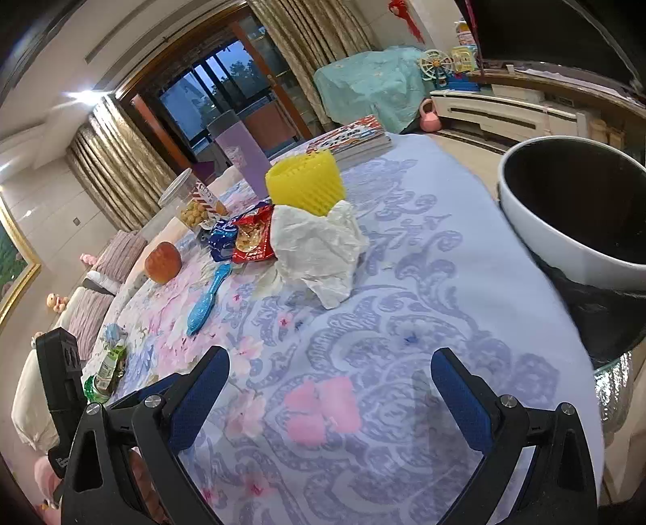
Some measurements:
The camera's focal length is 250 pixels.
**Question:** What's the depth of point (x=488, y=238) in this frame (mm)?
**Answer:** 150mm.

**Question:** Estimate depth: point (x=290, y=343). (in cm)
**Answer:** 18.8cm.

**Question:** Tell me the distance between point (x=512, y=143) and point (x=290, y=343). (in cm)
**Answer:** 152.1cm.

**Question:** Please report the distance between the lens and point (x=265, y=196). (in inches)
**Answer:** 18.7in.

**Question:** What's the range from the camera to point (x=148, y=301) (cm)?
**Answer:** 45.1cm.

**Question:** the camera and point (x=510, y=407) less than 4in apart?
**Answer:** Yes.

